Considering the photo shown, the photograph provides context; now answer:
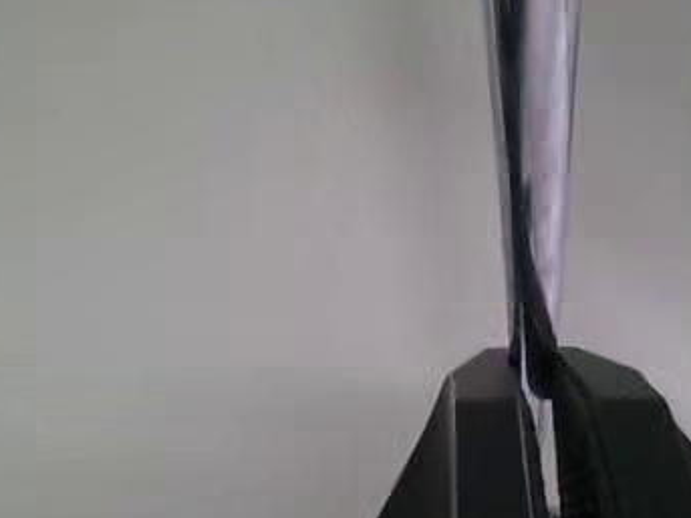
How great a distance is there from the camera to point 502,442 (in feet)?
0.23

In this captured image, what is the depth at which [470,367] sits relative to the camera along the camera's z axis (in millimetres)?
86

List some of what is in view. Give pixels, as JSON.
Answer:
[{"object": "metal spoon", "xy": [524, 93]}]

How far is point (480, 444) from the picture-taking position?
7.0 cm

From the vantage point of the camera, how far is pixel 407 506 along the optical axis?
67 millimetres

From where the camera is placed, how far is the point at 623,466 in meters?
0.07

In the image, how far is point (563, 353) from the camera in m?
0.09
